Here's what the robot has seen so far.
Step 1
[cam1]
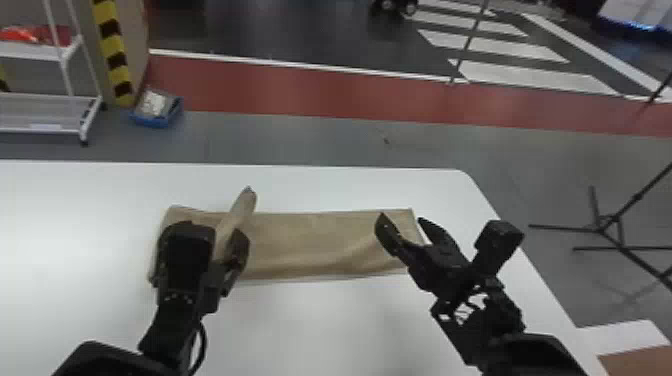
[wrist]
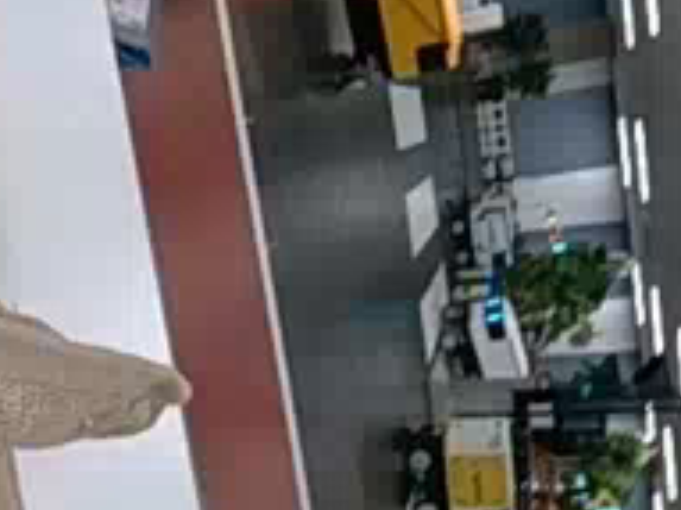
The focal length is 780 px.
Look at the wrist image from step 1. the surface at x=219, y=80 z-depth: 2.97 metres
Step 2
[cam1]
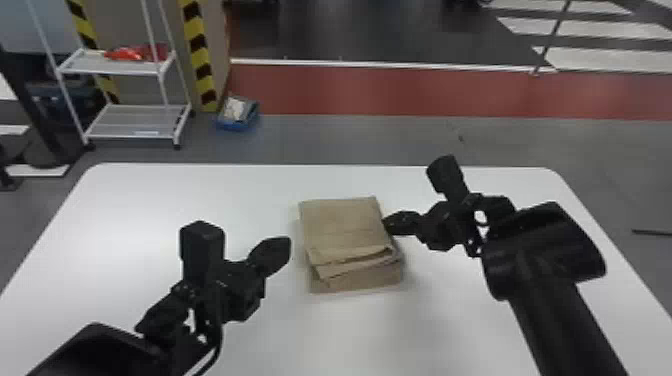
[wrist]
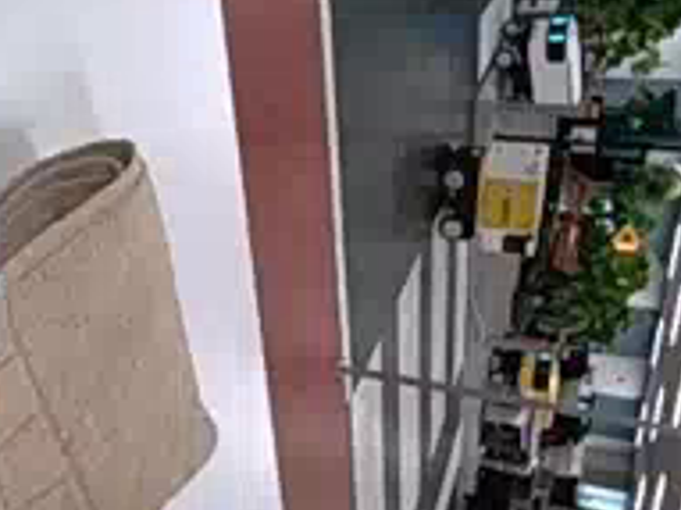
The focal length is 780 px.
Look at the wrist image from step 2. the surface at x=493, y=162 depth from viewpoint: 5.46 metres
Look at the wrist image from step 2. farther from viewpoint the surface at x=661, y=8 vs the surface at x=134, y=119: the surface at x=661, y=8
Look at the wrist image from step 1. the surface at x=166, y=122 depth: 2.49 metres
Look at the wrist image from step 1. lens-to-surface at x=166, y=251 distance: 2.40 metres
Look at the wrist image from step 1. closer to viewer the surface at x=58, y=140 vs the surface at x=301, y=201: the surface at x=58, y=140
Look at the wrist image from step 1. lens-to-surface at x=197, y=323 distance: 2.56 metres
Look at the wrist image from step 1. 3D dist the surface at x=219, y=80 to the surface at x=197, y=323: 1.00 metres
